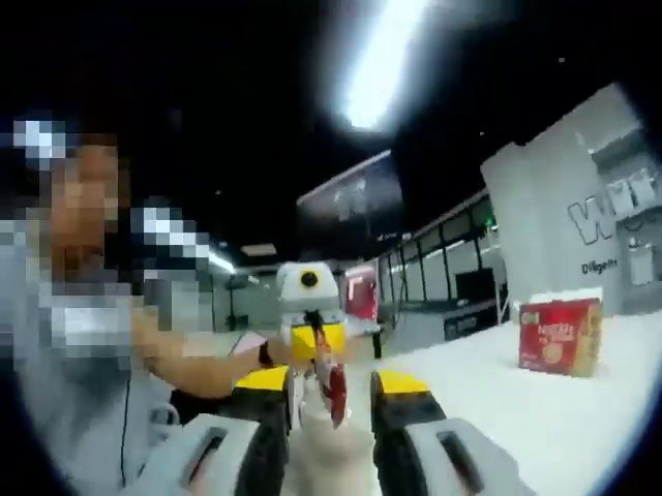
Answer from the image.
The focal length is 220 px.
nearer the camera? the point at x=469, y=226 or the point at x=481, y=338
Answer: point at x=481, y=338
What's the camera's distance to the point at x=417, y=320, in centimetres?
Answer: 243
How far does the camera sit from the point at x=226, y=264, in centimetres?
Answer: 460
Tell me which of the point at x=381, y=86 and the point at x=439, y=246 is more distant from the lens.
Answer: point at x=439, y=246
